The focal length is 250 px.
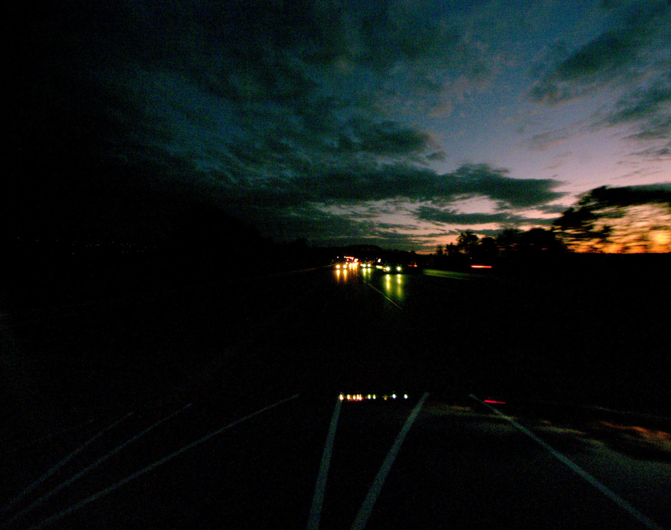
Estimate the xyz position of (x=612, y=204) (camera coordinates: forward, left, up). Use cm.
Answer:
(2655, -3291, 685)

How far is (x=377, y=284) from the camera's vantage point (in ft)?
60.2

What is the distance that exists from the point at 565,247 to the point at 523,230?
11429 millimetres

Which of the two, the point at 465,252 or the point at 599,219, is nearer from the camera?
the point at 599,219

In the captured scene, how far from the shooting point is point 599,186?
28192mm

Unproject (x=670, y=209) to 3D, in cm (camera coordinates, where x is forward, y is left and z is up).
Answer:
(2196, -3327, 528)

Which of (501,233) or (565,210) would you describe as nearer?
(565,210)

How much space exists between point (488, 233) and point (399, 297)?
181 ft

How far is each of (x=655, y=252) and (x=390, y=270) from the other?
1087 inches

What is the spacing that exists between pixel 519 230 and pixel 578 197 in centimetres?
1500

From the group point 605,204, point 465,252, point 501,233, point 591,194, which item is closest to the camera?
point 605,204

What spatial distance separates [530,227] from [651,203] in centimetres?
1734

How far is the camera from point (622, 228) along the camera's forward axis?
26193mm

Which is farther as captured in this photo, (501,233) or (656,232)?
(501,233)

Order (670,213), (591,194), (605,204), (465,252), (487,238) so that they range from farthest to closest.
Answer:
(465,252), (487,238), (591,194), (605,204), (670,213)

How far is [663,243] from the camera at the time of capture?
25.3 m

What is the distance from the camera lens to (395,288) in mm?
15171

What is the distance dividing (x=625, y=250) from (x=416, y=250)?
2352 centimetres

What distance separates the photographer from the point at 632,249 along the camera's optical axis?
25504mm

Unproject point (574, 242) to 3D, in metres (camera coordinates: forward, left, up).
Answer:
(32.77, -34.83, 3.14)

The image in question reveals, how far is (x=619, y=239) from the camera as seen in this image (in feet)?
85.7

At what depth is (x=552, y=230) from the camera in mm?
38024

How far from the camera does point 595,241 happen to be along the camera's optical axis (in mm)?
33906
